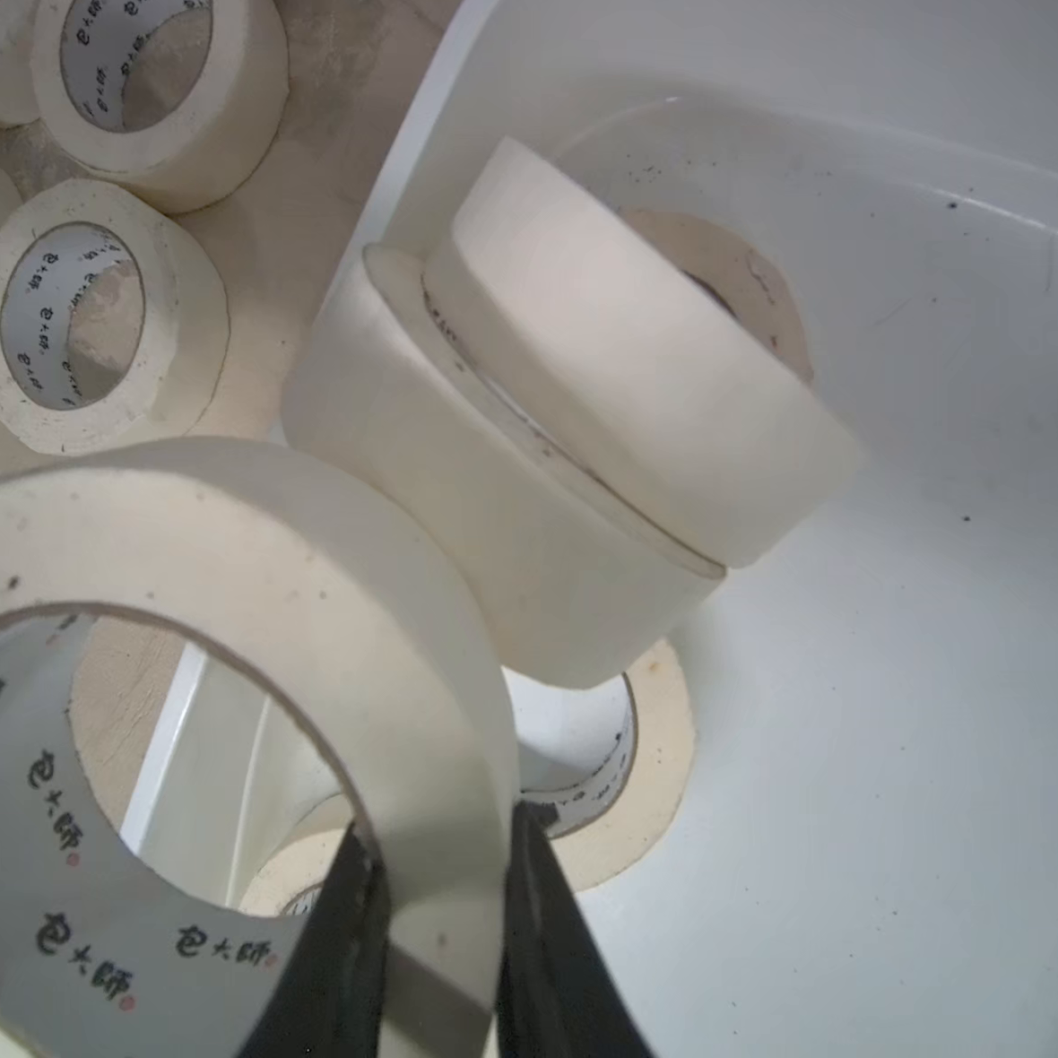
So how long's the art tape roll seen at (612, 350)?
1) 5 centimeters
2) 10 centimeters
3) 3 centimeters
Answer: 2) 10 centimeters
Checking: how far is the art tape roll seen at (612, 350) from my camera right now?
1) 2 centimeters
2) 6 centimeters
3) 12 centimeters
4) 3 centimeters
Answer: 3) 12 centimeters
